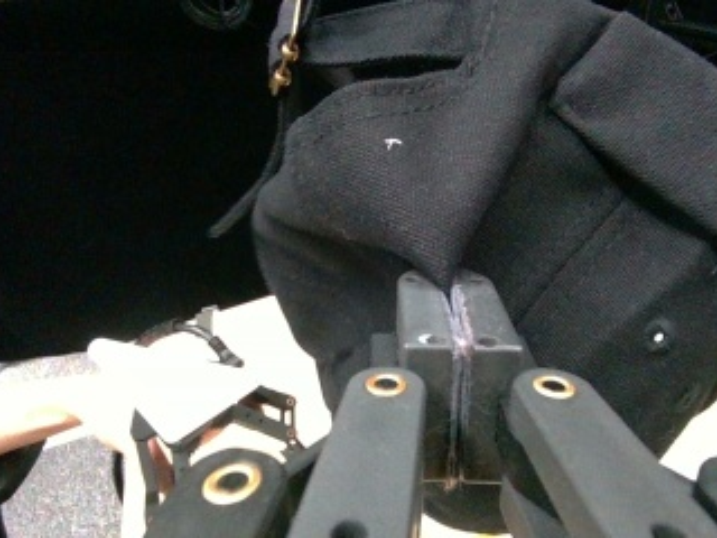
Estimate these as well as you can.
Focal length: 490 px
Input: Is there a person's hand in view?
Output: Yes, part of a person's hand is visible at the left.
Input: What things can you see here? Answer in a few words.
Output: Black fabric item, strap with gold-coloured buckle, gripper jaws, hand, white surface
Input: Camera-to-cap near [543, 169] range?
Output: ~11.6 centimeters.
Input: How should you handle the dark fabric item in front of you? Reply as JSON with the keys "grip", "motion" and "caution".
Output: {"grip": "pinch a fold of the fabric firmly between the jaws", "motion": "lift slowly and smoothly", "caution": "avoid snagging the loose strap or its metal buckle"}
